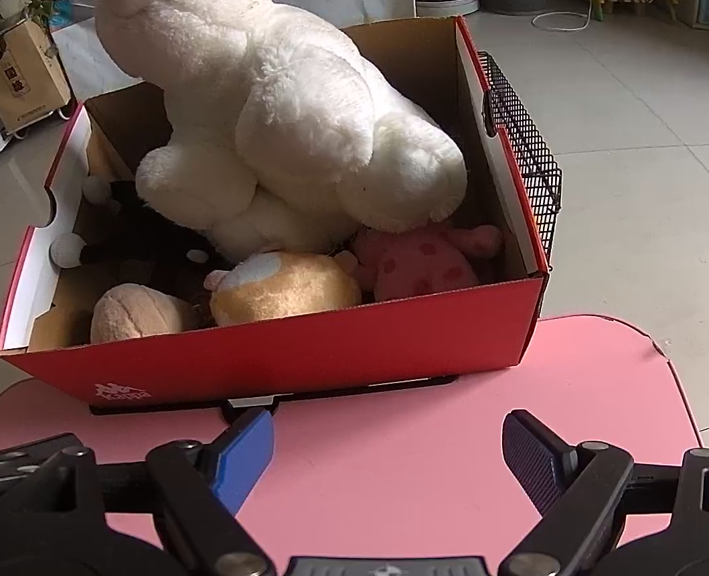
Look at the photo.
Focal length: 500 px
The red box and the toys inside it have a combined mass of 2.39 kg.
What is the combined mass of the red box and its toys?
The red box and its toys have a combined mass of 2.39 kg.

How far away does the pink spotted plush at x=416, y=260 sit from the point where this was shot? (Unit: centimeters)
31.2

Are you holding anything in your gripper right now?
No, my gripper is open and empty.

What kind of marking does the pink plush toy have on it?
Darker pink spots

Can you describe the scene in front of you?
An open red box filled with plush toys sits partly on a pink tabletop. A big fluffy white plush rises out of the box, with smaller tan, pink and dark toys around it. Behind it is a pale tiled floor, with a black wire mesh item beside the box.

